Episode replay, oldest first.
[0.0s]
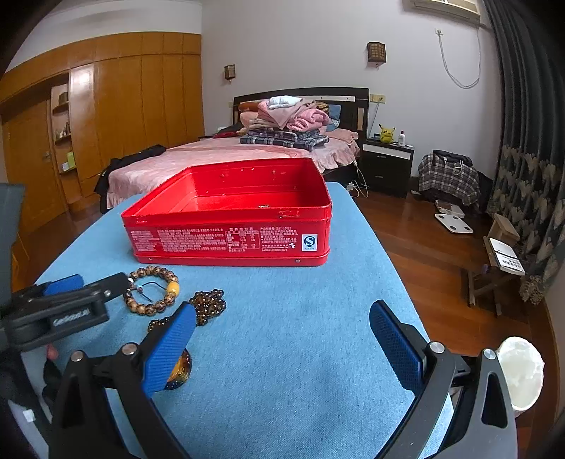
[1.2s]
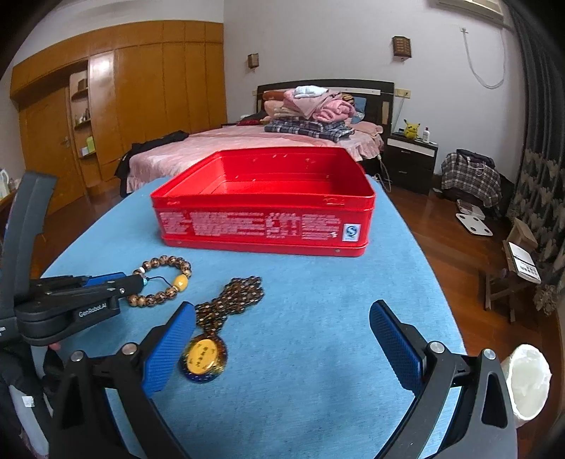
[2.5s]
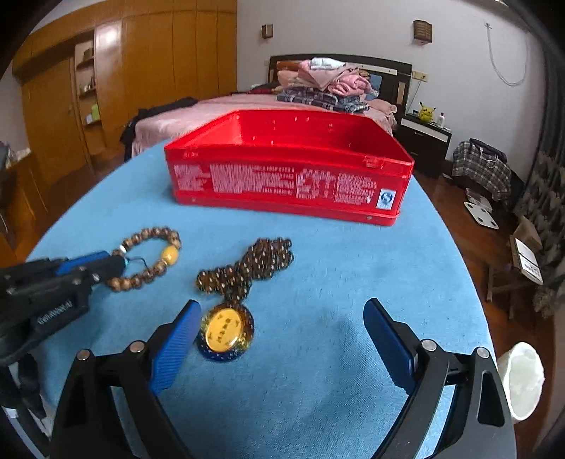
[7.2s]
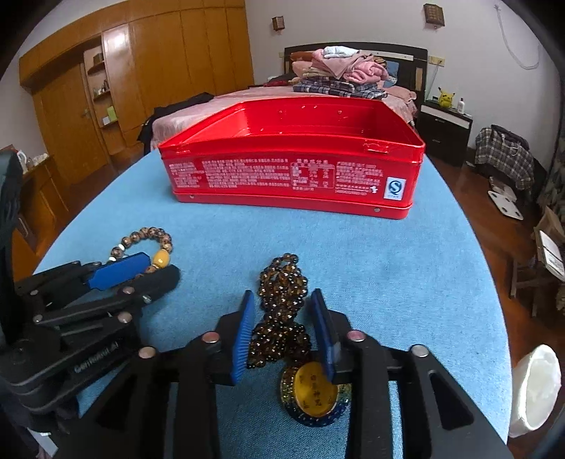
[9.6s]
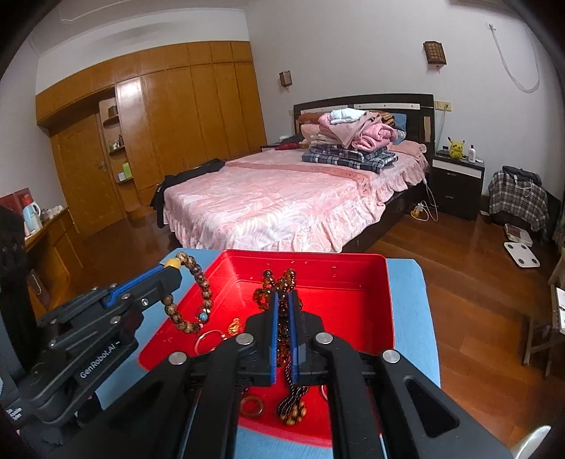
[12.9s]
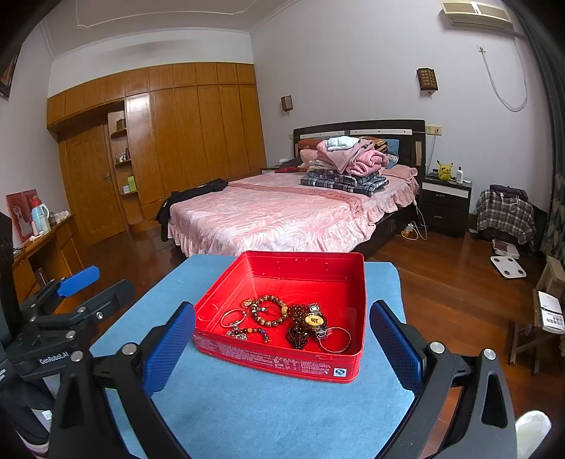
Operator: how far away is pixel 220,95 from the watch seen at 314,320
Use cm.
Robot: Approx. 371.0 centimeters.
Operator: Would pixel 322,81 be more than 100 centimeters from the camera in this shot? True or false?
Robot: True.
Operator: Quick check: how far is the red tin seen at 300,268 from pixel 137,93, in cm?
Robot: Approx. 338.7 centimeters.
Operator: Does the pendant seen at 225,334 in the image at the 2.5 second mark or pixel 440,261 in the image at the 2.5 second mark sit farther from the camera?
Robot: Pixel 440,261 in the image at the 2.5 second mark.
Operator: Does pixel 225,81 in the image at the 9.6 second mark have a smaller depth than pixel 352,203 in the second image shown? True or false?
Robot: False.
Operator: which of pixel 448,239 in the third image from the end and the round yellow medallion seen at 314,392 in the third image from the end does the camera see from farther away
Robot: Pixel 448,239 in the third image from the end.
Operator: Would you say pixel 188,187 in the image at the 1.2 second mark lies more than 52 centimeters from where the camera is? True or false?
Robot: False.
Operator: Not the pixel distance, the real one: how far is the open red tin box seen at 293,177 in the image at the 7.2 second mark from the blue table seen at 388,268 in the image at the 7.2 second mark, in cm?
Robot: Approx. 9.8 centimeters.
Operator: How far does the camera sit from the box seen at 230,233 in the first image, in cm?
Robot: Approx. 20.5 centimeters.
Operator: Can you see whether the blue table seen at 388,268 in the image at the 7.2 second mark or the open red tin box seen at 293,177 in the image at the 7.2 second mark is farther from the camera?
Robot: The open red tin box.
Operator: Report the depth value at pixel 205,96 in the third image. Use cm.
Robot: Approx. 269.0 centimeters.
